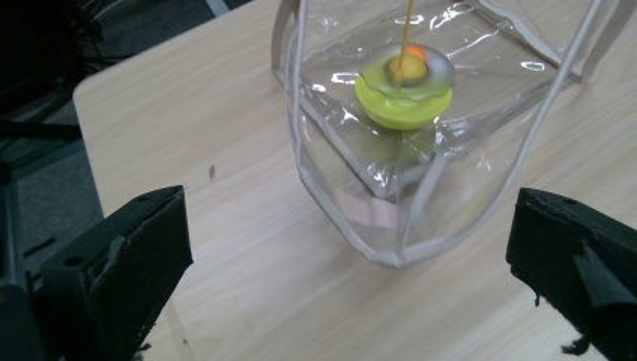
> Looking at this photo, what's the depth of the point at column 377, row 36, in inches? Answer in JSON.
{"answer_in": 15.1}
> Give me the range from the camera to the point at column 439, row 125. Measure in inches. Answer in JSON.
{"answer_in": 12.6}
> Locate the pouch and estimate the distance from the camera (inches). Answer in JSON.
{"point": [419, 151], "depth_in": 12.1}
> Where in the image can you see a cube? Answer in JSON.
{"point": null}
